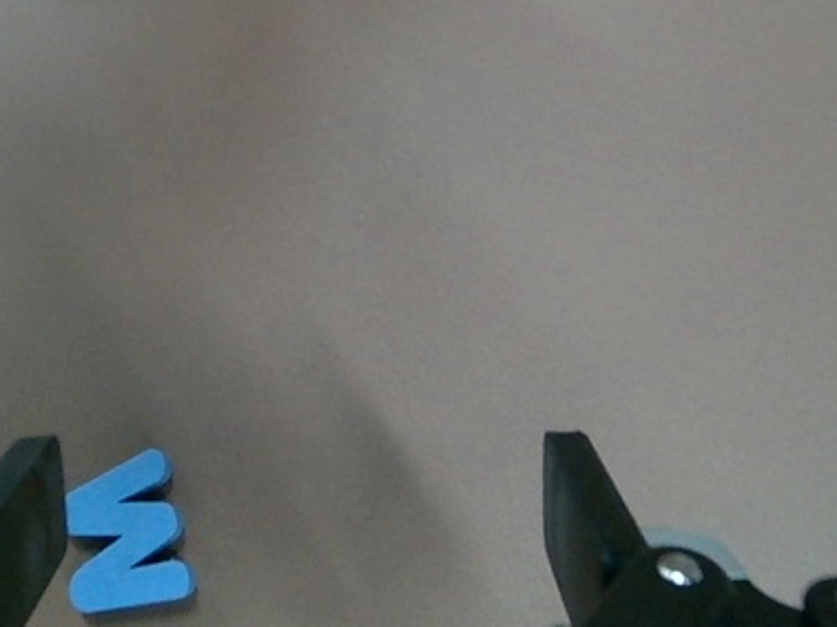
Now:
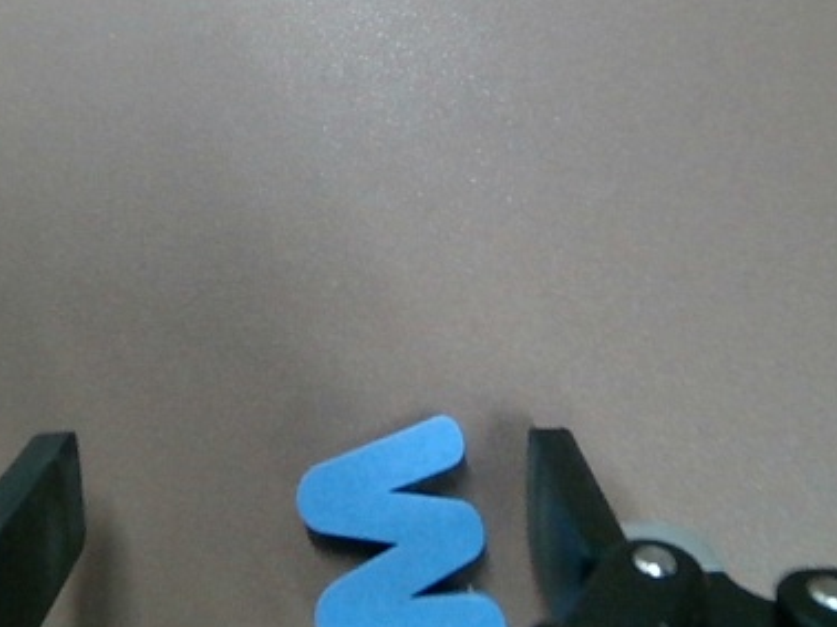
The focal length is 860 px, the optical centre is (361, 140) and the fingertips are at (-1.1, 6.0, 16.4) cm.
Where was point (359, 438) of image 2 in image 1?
[100, 469]
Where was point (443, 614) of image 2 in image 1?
[151, 576]
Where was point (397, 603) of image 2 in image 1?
[121, 573]
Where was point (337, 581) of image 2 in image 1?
[84, 565]
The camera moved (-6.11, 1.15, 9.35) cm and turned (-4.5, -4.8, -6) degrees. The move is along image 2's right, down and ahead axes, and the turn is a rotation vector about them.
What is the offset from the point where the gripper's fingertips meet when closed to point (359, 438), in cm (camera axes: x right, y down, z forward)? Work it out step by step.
In image 1: (100, 469)
Lens distortion: small
With the camera's turn undone = (100, 469) rotated by (4.5, 4.8, 6) degrees = (155, 364)
Shift in x = 155 - 359 = -204 px
Pixels from centre = 155 - 361 = -206 px
Depth = (focal length * move right - pixels from centre * move ahead) / shift = (860 * (-6.11) - (-206) * 9.35) / (-204) = (-5254.6 - (-1926.1)) / (-204) = -3328.5 / (-204) = 16.3 cm
Right of the camera = (x - centre x) * depth / focal length = (359 - 361) * 16.3 / 860 = 0.0 cm
Down from the camera = (y - centre y) * depth / focal length = (438 - 140) * 16.3 / 860 = 5.6 cm
Offset = (right, down, depth) - fingertips = (0.0, 5.6, 16.3) - (-1.1, 6.0, 16.4) = (1.1, -0.4, -0.1) cm
Between the fingers? yes
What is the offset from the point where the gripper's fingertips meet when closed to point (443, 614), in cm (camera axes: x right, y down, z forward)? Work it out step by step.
In image 1: (151, 576)
Lens distortion: small
With the camera's turn undone = (151, 576) rotated by (4.5, 4.8, 6) degrees = (193, 468)
Shift in x = 193 - 443 = -250 px
Pixels from centre = 193 - 361 = -168 px
Depth = (focal length * move right - pixels from centre * move ahead) / shift = (860 * (-6.11) - (-168) * 9.35) / (-250) = (-5254.6 - (-1570.8)) / (-250) = -3683.8 / (-250) = 14.7 cm
Right of the camera = (x - centre x) * depth / focal length = (443 - 361) * 14.7 / 860 = 1.4 cm
Down from the camera = (y - centre y) * depth / focal length = (614 - 140) * 14.7 / 860 = 8.1 cm
Offset = (right, down, depth) - fingertips = (1.4, 8.1, 14.7) - (-1.1, 6.0, 16.4) = (2.5, 2.1, -1.7) cm
Between the fingers? no
